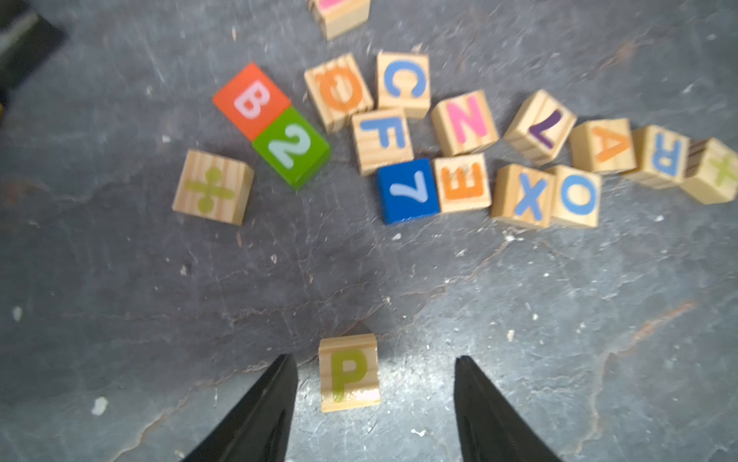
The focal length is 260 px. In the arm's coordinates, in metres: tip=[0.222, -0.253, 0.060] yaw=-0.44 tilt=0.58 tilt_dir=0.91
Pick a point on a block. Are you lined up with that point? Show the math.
Block: at (216, 180)
Going straight down, the gripper lands at: (361, 335)
Error right in the picture ~ -0.074 m
Error up in the picture ~ 0.075 m
Picture right, in the arm's axes = (cos(yaw), sin(yaw)) = (cos(-0.44), sin(-0.44)) = (0.905, -0.426)
Picture up, in the arm's axes = (-sin(yaw), cos(yaw)) = (0.426, 0.905)
Move = error right * picture right + error up * picture up = -0.074 * (0.905, -0.426) + 0.075 * (0.426, 0.905) = (-0.035, 0.099) m
Target = tip + move = (0.222, -0.253) + (-0.035, 0.099) = (0.187, -0.154) m
Length of the move = sqrt((-0.035)**2 + 0.099**2) = 0.105 m
Lined up (within 0.02 m)? 0.105 >= 0.02, so no
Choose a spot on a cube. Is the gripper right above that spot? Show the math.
Cube: at (542, 126)
Going straight down, the gripper lands at: (361, 335)
Error right in the picture ~ 0.109 m
Error up in the picture ~ 0.111 m
Picture right, in the arm's axes = (cos(yaw), sin(yaw)) = (cos(-0.44), sin(-0.44)) = (0.905, -0.426)
Picture up, in the arm's axes = (-sin(yaw), cos(yaw)) = (0.426, 0.905)
Move = error right * picture right + error up * picture up = 0.109 * (0.905, -0.426) + 0.111 * (0.426, 0.905) = (0.146, 0.054) m
Target = tip + move = (0.222, -0.253) + (0.146, 0.054) = (0.368, -0.199) m
Length of the move = sqrt(0.146**2 + 0.054**2) = 0.156 m
Lined up (within 0.02 m)? 0.156 >= 0.02, so no
